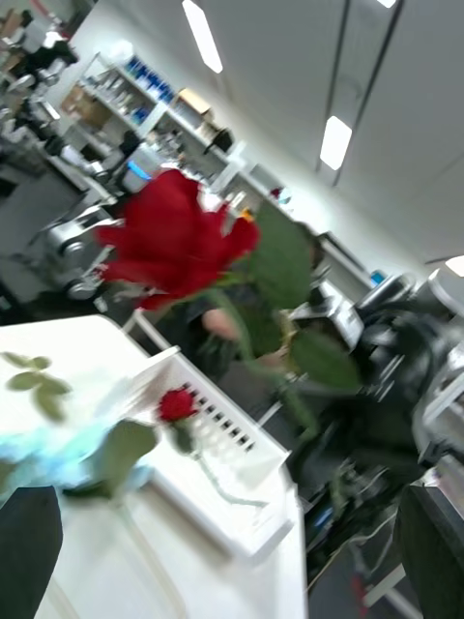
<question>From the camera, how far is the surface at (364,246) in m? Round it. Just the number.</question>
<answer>5.4</answer>
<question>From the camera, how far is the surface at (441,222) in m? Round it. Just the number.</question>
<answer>4.3</answer>
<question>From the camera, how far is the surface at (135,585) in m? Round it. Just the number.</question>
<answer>0.5</answer>
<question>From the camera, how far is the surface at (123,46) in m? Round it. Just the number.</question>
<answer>5.5</answer>
